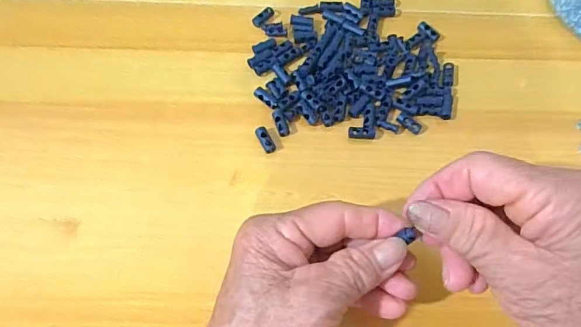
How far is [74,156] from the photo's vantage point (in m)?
0.299

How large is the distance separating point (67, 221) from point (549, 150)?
0.325 metres

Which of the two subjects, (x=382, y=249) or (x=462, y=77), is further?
(x=462, y=77)

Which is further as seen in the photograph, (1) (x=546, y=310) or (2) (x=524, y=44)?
(2) (x=524, y=44)

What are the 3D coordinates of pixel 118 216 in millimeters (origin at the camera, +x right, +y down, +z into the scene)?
(-108, 34, 285)

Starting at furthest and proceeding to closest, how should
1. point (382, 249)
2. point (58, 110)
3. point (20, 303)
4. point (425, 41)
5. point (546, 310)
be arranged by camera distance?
point (425, 41) → point (58, 110) → point (20, 303) → point (382, 249) → point (546, 310)

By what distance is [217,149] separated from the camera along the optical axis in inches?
12.15

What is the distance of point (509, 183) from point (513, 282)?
0.133 ft

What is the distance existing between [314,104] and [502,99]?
14.3cm

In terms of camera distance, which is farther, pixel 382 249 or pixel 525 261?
pixel 382 249

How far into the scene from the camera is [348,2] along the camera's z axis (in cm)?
35.6

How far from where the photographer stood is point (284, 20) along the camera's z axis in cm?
34.8

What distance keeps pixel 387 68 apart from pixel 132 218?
20.6 cm

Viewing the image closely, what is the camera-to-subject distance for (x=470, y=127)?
1.065ft

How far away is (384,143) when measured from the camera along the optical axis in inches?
12.36

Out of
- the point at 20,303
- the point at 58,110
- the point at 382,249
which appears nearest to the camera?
the point at 382,249

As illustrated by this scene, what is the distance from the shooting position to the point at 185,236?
0.283 m

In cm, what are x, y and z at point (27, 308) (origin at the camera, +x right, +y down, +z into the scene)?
(-15.1, 8.3, 26.0)

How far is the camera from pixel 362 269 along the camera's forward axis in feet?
0.716

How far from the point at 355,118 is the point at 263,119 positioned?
65mm

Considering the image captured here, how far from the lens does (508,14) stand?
369mm

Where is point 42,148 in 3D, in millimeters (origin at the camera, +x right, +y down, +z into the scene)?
(-162, -10, 298)
